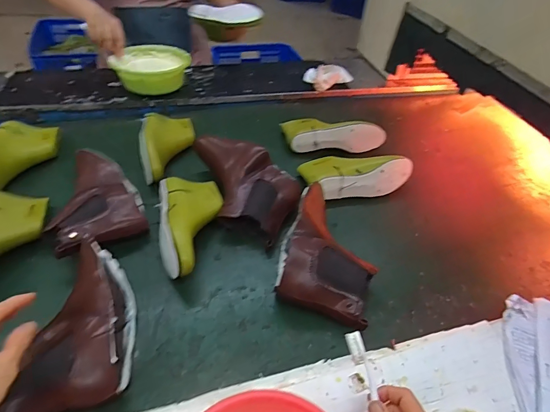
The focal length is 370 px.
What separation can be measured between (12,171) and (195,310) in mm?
468

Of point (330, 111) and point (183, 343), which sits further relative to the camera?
point (330, 111)

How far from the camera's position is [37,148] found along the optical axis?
779 mm

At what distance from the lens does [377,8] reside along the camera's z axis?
3.836ft

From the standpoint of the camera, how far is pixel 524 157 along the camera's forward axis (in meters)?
1.049

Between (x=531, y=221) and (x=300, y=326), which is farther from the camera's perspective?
(x=531, y=221)

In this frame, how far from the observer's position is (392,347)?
0.517 metres

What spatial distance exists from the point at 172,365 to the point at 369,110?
0.852m

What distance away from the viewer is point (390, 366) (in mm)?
492

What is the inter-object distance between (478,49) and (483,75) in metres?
0.059

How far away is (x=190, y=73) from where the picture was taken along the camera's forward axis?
1.100 metres

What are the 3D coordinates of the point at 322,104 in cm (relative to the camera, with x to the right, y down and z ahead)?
(14.3, -30.4, 109.3)

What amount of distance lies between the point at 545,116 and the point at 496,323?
42.3 cm

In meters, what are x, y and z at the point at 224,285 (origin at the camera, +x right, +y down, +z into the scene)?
(-0.081, 0.131, 0.610)

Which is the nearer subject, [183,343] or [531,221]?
[183,343]

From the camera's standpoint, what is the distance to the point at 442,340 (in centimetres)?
52.3

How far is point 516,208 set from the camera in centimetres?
83.6

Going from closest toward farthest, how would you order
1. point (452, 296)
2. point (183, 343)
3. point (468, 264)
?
point (183, 343), point (452, 296), point (468, 264)

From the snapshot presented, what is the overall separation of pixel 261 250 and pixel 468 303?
1.204ft

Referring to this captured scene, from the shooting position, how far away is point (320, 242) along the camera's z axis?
0.575 meters

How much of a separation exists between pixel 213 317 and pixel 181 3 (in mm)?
1047

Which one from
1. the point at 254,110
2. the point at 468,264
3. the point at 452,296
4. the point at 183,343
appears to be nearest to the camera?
the point at 183,343

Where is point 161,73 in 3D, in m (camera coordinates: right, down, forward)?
(-0.283, -0.333, 0.936)
